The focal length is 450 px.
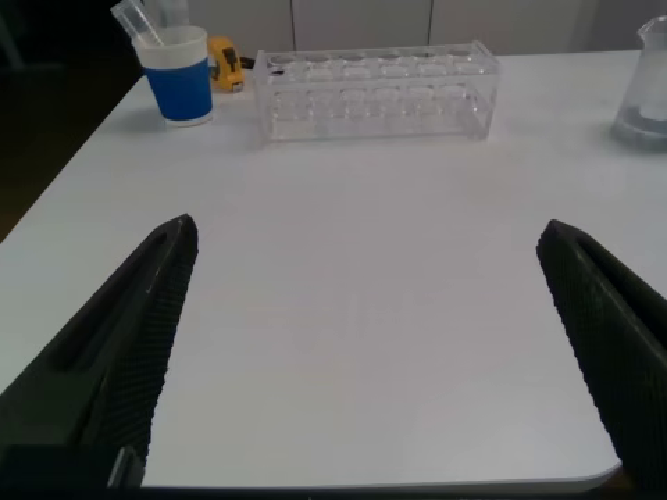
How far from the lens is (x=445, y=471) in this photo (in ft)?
0.714

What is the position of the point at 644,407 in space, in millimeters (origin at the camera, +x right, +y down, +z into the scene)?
(53, 27, 77)

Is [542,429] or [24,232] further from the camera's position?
[24,232]

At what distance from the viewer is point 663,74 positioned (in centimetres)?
39.8

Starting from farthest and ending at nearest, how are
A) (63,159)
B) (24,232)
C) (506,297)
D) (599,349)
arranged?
(63,159) → (24,232) → (506,297) → (599,349)

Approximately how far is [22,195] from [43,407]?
2092mm

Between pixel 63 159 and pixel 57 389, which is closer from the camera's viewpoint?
pixel 57 389

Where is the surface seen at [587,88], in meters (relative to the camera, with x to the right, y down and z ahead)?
(0.310, -0.198, 0.551)

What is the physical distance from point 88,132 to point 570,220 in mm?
2319

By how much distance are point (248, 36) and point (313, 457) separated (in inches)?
49.70

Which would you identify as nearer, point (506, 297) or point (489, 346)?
point (489, 346)

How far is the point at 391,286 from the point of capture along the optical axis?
31.2 centimetres

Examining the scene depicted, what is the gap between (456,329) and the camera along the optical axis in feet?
0.927

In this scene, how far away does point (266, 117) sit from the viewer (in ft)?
1.487

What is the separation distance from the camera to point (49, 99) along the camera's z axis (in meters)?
2.453

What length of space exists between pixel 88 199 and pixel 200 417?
0.861ft

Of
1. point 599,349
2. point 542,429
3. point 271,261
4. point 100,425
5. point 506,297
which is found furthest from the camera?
point 271,261

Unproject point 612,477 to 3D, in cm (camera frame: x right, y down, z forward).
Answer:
(13.5, 11.0, 21.9)

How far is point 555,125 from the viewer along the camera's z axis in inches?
18.94

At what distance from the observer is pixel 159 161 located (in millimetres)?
452

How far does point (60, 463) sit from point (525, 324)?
27.5cm

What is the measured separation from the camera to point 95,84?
2.583m
